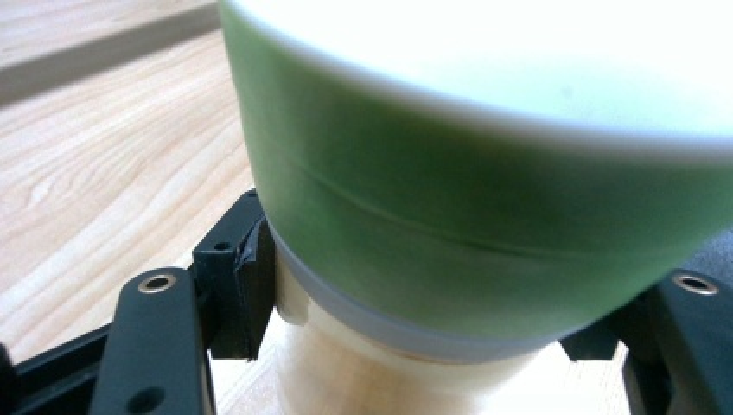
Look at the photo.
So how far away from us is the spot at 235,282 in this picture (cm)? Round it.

About 8 centimetres.

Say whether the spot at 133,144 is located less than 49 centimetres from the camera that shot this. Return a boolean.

True

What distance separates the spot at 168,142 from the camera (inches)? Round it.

About 8 inches.

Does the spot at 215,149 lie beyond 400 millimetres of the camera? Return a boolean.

False

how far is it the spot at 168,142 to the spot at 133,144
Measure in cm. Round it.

About 2 centimetres.

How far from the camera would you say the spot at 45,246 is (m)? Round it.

About 0.16 metres.

